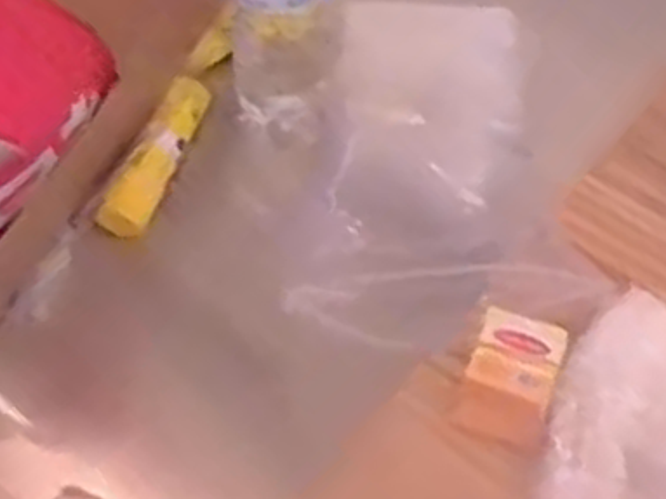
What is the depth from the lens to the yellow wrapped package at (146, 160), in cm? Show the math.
Opposite edges: (198, 79), (110, 236)
Physical span across the view ≈ 11.7 cm
Span in pixels = √((198 − 110)² + (236 − 79)²) = 180 px
Focal length ≈ 1200 px
Depth = focal length × physical span / span in pixels = 1200 × 11.7 / 180 = 78.0 cm
